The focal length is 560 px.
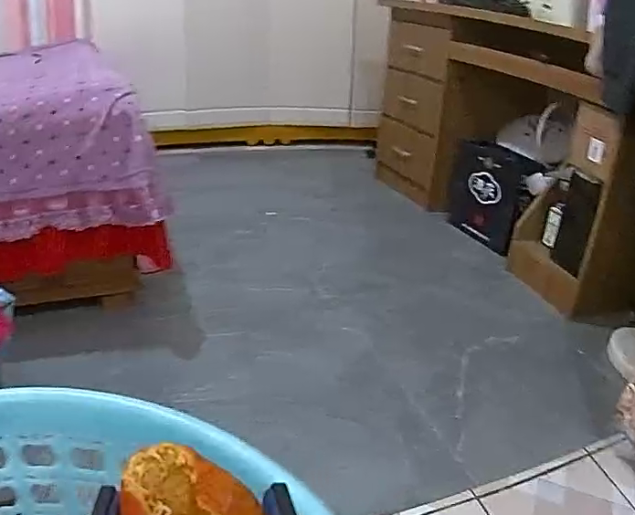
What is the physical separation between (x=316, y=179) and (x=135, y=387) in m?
1.38

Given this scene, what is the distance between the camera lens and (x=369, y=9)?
252.4cm

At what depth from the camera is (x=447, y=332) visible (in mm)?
1268

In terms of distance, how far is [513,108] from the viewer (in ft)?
6.18

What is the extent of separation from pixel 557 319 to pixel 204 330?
91.1 cm

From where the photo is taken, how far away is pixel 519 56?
1.58 meters

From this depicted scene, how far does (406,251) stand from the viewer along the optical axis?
165.2 cm

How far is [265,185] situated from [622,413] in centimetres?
147.0

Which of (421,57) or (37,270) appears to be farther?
(421,57)

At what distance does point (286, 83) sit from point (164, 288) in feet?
5.00

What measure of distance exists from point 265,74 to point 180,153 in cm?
54.0

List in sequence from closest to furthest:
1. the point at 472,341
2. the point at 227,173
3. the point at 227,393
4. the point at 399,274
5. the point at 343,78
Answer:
the point at 227,393 → the point at 472,341 → the point at 399,274 → the point at 227,173 → the point at 343,78

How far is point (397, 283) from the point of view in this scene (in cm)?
145.4

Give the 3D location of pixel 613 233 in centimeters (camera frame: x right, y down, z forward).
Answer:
(77.6, -9.2, 132.5)

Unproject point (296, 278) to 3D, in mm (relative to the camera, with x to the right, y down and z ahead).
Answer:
(-53, 51, 1414)

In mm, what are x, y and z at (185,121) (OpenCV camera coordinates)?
(-556, -612, 2406)

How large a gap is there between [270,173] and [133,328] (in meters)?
1.17

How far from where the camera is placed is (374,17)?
2549mm

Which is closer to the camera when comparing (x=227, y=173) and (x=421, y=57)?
(x=421, y=57)

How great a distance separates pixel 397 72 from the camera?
2041mm

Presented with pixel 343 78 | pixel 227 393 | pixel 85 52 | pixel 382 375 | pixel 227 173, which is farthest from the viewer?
pixel 343 78

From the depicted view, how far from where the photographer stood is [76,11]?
2.51 m
